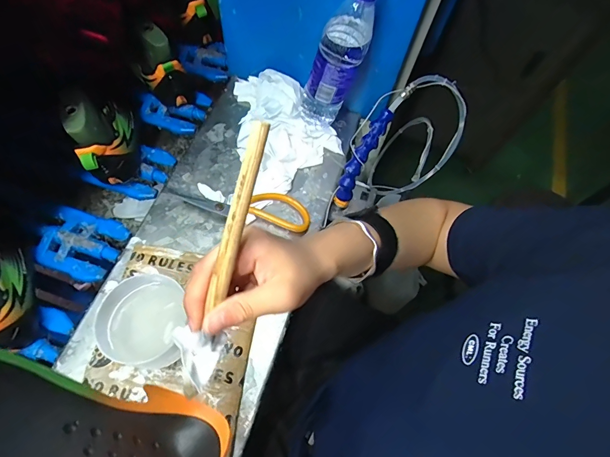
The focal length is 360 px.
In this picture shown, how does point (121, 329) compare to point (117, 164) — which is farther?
point (117, 164)

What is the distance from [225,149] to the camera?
0.57 meters

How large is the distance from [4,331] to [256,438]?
348 millimetres

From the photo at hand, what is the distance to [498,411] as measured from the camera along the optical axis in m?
0.20

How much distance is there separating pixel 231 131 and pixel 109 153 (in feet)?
0.60

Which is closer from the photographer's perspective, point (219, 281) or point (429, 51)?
point (219, 281)

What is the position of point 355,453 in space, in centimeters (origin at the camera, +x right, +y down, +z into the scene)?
(3.8, 16.8, 26.8)

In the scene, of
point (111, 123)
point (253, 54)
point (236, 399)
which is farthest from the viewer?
point (253, 54)

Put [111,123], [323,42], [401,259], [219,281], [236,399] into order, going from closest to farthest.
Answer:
[219,281], [401,259], [236,399], [323,42], [111,123]

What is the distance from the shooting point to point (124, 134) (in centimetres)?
53.9

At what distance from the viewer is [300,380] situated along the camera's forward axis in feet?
1.71

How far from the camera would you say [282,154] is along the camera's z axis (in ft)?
1.82

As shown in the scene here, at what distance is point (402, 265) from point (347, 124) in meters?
0.34

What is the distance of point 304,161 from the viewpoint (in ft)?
1.85

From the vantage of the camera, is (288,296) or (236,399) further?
(236,399)

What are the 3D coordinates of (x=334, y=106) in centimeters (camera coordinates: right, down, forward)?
(4.6, -19.5, 57.2)

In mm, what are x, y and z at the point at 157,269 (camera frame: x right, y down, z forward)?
(-189, 53, 459)

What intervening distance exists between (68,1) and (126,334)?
2.376 feet

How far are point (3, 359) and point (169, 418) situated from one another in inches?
4.52

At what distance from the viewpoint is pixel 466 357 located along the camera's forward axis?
0.760 feet

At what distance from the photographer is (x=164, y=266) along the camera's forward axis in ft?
1.53

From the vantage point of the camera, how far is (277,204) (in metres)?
0.53

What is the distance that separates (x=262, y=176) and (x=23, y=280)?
33.8cm
